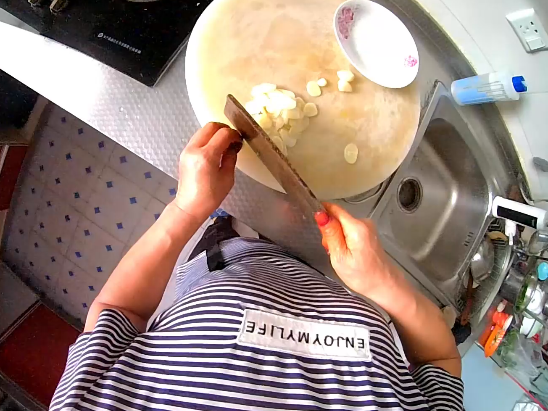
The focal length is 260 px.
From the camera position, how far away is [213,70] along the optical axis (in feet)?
1.119

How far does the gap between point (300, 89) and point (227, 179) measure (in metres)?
0.187

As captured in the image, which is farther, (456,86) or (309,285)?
(456,86)

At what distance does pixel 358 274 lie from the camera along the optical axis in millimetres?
266

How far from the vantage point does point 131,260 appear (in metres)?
0.282

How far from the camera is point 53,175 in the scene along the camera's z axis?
103.3cm

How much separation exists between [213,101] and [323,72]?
0.185 metres

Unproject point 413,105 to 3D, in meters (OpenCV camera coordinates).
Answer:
(0.278, -0.194, 0.424)

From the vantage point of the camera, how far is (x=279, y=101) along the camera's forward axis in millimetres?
354

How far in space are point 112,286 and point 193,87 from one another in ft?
0.984

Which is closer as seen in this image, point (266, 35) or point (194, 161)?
point (194, 161)

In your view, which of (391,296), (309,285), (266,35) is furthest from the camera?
(266,35)

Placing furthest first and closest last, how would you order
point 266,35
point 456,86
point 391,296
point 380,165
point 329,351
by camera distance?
point 456,86
point 380,165
point 266,35
point 391,296
point 329,351

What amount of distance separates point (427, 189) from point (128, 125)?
0.901 m

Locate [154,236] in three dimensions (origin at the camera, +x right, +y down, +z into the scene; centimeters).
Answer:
(-14.8, 3.7, 29.5)

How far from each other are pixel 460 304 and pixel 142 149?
90.4 cm

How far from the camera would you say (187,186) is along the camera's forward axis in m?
0.301

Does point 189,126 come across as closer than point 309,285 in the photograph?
No

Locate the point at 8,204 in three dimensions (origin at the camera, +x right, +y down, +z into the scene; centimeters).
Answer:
(-165.9, -3.7, 97.3)

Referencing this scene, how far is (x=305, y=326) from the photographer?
23.0 centimetres

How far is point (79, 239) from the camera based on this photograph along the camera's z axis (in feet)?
3.757

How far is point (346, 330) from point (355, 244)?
0.091 meters

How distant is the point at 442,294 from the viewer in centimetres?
56.2
